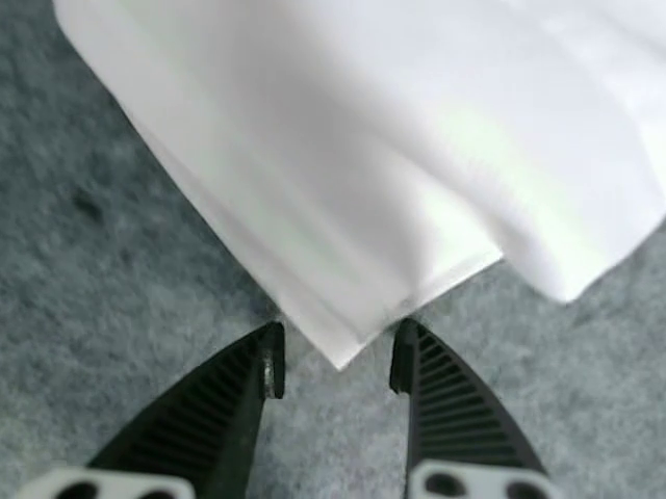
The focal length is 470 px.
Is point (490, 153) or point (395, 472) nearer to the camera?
point (490, 153)

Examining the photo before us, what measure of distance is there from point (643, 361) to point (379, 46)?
0.110 m

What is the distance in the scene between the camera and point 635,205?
118 mm

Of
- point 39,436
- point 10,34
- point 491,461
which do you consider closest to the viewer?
point 491,461

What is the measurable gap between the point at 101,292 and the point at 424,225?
85 mm

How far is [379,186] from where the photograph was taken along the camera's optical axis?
0.116 meters

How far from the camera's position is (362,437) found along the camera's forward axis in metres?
0.135

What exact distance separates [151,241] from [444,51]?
85 millimetres

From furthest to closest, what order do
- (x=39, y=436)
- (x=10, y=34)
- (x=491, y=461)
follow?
(x=39, y=436), (x=10, y=34), (x=491, y=461)

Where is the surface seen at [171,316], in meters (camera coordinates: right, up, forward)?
(-0.045, -0.018, 0.125)

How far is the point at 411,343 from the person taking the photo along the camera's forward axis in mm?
112

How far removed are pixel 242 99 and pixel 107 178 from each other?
39mm

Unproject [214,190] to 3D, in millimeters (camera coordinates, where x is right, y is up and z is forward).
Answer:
(-31, 15, 117)

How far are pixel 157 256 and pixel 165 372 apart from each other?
1.32 inches

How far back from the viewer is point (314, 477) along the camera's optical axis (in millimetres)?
139

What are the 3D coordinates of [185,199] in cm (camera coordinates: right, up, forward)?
(-3.9, 1.3, 11.9)

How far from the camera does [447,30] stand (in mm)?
107

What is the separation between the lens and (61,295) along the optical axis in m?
0.123

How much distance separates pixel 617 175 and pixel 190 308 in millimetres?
113

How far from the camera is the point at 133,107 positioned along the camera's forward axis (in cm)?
11.2

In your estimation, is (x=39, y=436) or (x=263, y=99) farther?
(x=39, y=436)

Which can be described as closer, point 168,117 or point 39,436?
point 168,117

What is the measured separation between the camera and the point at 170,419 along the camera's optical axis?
8.9 cm
